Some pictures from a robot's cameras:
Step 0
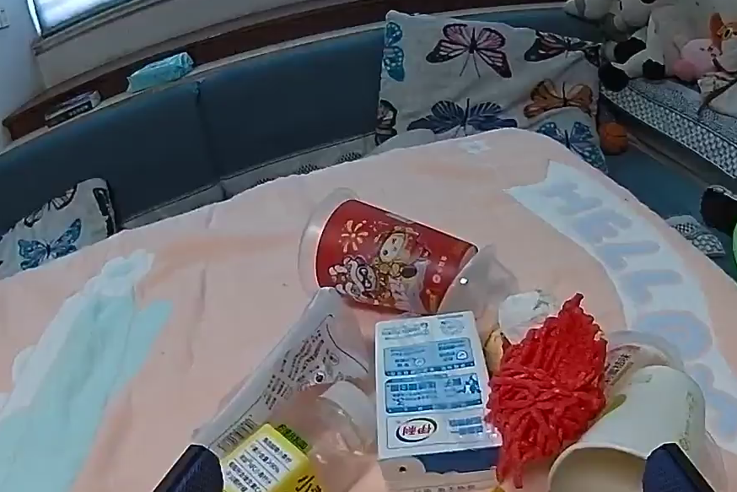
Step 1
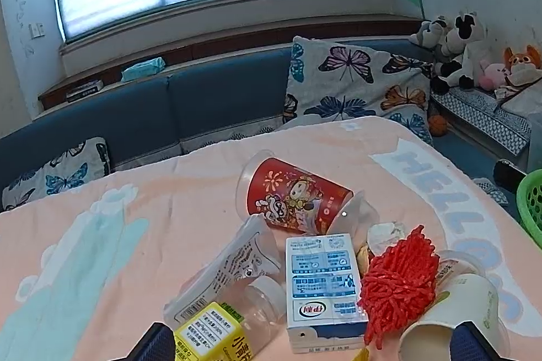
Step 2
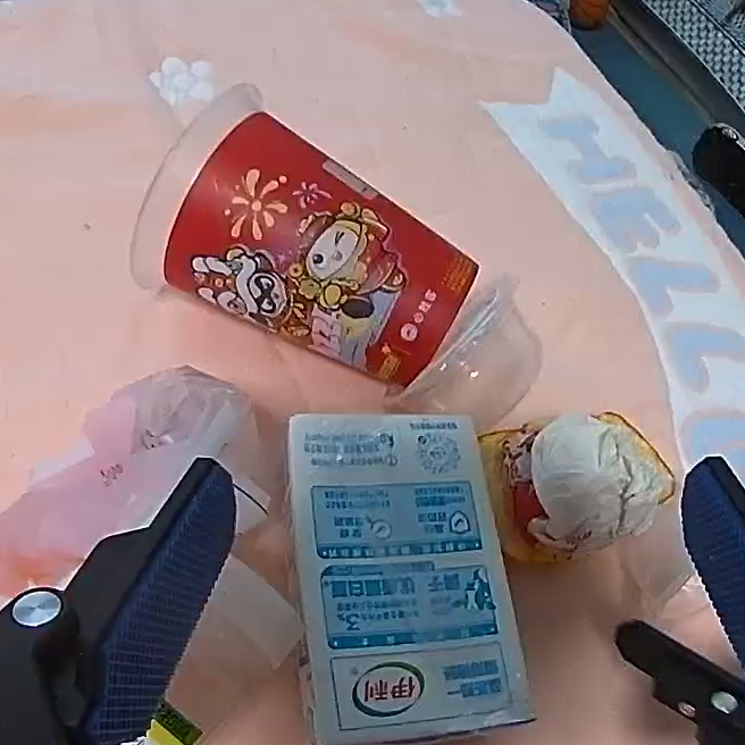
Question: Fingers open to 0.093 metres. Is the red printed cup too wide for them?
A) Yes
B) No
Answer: B) No

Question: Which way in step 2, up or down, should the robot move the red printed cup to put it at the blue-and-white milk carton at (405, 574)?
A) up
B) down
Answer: B) down

